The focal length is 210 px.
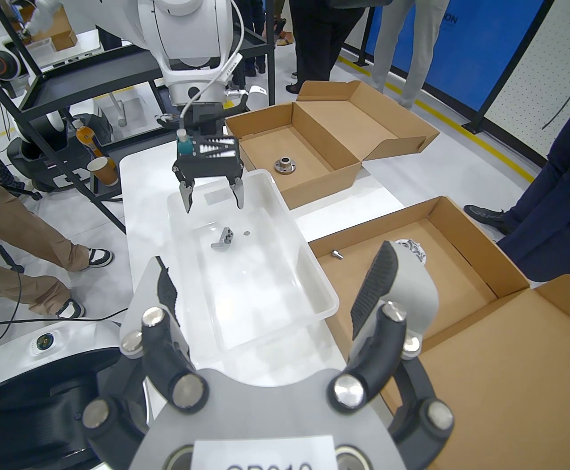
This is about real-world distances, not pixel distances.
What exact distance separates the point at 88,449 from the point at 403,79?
319.5 centimetres

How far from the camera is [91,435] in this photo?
5.4cm

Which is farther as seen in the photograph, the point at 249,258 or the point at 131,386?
the point at 249,258

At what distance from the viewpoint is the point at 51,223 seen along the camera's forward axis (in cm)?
121.9

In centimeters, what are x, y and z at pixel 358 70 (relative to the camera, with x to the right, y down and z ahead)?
(92.1, -187.3, 229.8)

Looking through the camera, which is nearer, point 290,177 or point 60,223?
point 290,177

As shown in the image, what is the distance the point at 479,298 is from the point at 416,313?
446 mm

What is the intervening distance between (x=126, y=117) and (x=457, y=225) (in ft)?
7.949

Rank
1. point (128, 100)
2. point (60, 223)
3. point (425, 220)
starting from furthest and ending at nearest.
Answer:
point (128, 100)
point (60, 223)
point (425, 220)

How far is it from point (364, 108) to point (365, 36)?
8.321 feet

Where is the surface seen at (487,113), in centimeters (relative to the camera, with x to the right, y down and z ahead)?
(176.0, -102.4, 159.9)

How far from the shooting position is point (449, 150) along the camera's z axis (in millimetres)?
1609

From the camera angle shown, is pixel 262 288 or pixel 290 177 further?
pixel 290 177

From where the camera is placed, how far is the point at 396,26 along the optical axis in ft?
4.577

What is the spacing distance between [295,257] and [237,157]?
0.708 ft

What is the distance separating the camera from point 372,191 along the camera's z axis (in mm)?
524

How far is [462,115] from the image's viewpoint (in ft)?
5.996

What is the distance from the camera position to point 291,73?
2206mm

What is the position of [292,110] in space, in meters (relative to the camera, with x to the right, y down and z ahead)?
(0.043, -0.376, 0.634)

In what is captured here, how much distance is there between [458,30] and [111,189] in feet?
8.803

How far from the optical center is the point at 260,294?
384 mm

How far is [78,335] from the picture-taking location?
0.565m

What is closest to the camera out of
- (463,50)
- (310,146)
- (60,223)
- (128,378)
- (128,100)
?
(128,378)
